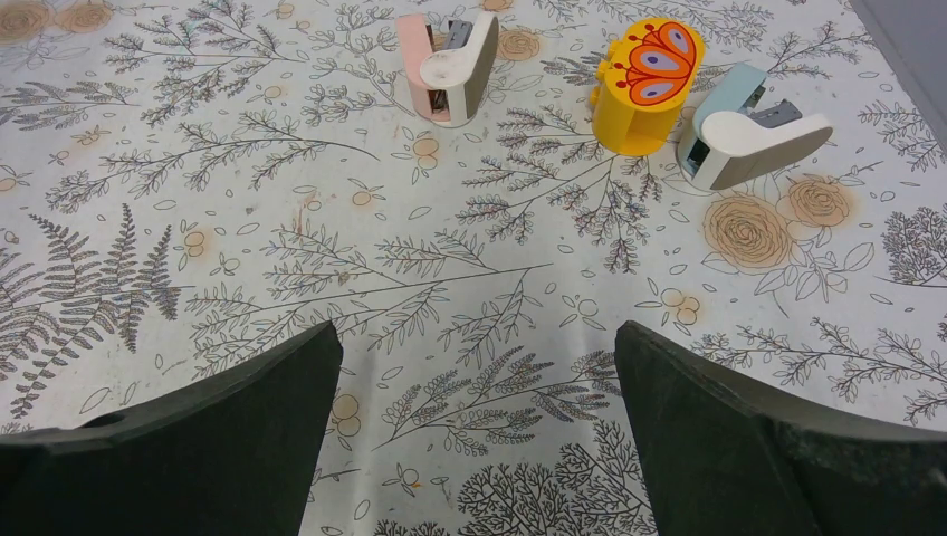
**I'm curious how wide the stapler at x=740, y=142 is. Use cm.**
5.7 cm.

